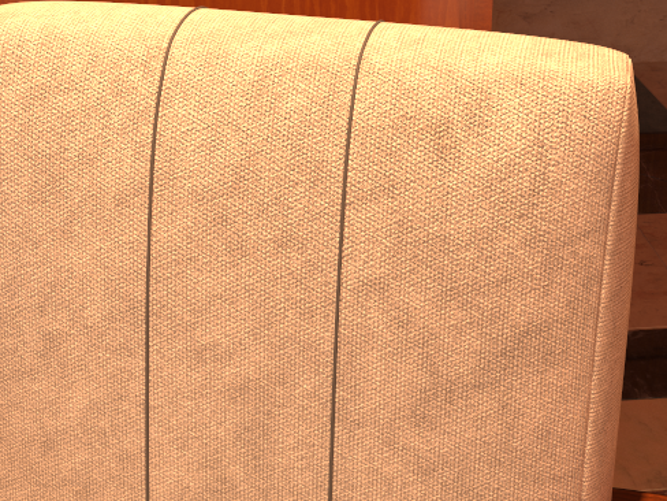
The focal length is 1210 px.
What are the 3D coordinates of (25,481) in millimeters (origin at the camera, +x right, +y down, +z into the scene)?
(-247, 183, 1011)

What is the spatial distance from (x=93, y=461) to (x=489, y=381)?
323 mm

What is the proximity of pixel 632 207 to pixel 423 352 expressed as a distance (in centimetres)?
19

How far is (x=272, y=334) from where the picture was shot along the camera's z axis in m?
0.90

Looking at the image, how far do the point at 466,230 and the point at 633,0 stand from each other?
10.1 ft

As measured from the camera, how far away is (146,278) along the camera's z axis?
92 centimetres

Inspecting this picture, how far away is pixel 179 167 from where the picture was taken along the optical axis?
0.89 m

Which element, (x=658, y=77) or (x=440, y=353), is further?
(x=658, y=77)

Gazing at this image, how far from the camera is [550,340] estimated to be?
875 mm

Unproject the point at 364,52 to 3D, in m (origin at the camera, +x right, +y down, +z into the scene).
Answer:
(0.02, -0.14, 0.87)

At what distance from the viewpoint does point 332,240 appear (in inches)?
34.4

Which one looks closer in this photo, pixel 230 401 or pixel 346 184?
pixel 346 184

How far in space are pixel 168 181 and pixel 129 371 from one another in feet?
0.50

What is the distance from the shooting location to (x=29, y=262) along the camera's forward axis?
0.95m

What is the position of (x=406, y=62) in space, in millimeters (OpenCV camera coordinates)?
(52, -134, 859)

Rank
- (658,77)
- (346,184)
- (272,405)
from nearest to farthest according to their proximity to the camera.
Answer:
1. (346,184)
2. (272,405)
3. (658,77)

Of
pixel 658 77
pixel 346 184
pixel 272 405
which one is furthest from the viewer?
pixel 658 77

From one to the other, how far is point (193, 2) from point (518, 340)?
0.66m

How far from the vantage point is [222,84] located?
882mm

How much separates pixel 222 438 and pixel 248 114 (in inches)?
9.8

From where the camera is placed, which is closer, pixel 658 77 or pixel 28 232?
pixel 28 232

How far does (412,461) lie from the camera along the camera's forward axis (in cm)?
91

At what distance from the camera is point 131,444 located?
96cm
